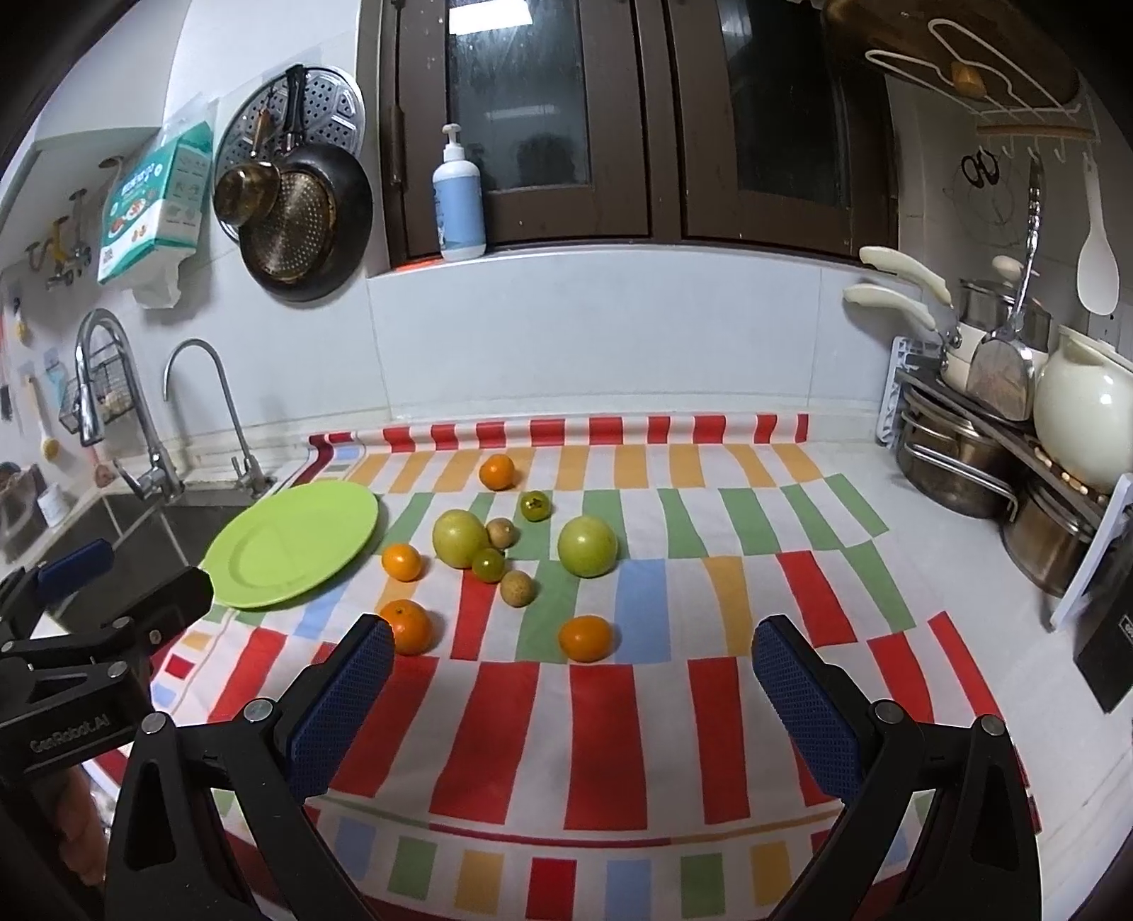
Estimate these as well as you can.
Q1. What's nearer the camera in this picture, the striped cloth at (539, 737) or the green plate at (294, 543)?
(1) the green plate
(2) the striped cloth
A1. 2

Q2. Jaw opening for the orange at (586, 638)?
(1) 2.3 centimeters
(2) 7.4 centimeters
(3) 13.3 centimeters
(4) 4.1 centimeters
A2. 4

Q3. Give the depth of the orange at (586, 638) relative to the camera.
(1) 27.2 centimeters
(2) 13.2 centimeters
(3) 56.1 centimeters
A3. 1

